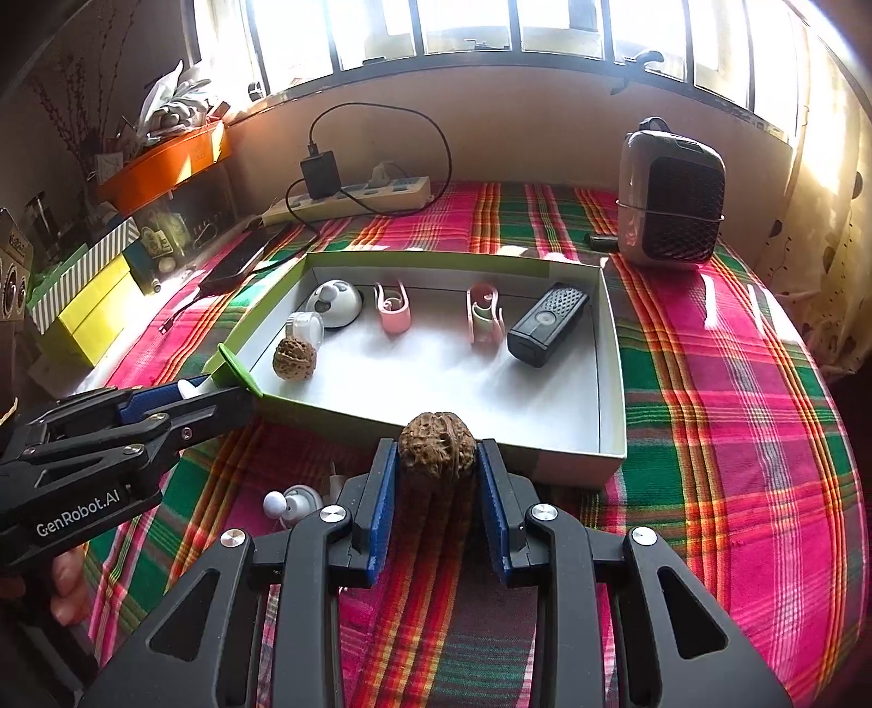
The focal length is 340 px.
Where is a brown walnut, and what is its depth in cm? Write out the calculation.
Pixel: (436, 444)
Edges: (397, 444), (475, 447)
Size in pixels = √((475 − 397)² + (447 − 444)²) = 78 px
Actual size ≈ 2.7 cm
Distance = focal length × actual size ÷ size in pixels = 340 × 2.7 ÷ 78 = 11.8 cm
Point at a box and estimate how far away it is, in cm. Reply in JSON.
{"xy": [611, 382], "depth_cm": 16.0}
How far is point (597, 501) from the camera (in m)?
0.14
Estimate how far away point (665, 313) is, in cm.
22.2
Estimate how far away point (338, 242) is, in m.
0.35
